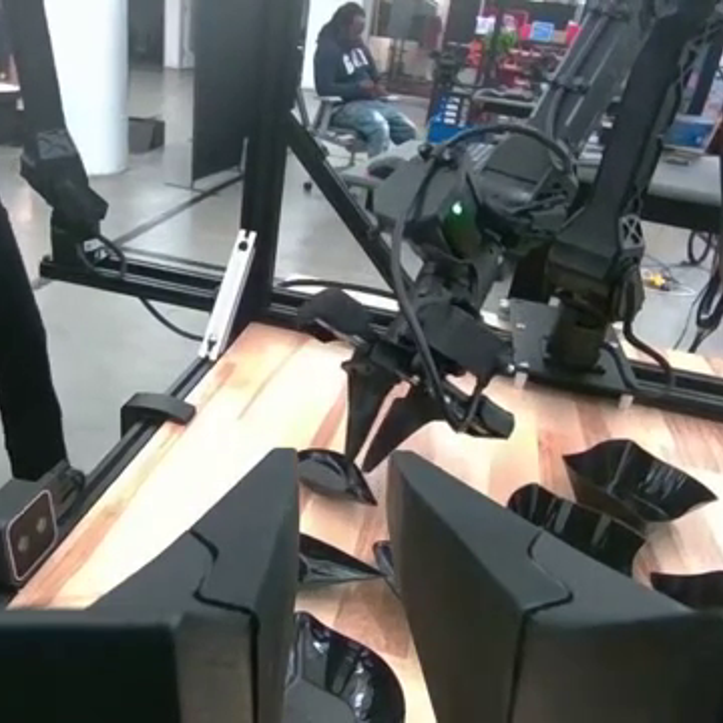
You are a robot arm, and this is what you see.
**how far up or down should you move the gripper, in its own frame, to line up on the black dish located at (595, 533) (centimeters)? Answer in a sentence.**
In the gripper's frame, the vertical correction needed to align with the black dish located at (595, 533) is 21.4 cm down.

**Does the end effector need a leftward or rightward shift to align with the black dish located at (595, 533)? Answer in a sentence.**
To reach the black dish located at (595, 533), the hand has to go right.

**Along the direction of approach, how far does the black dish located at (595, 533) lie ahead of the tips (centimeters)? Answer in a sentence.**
The forward offset of the black dish located at (595, 533) from the gripper's fingertips along the tool axis is 28.4 cm.

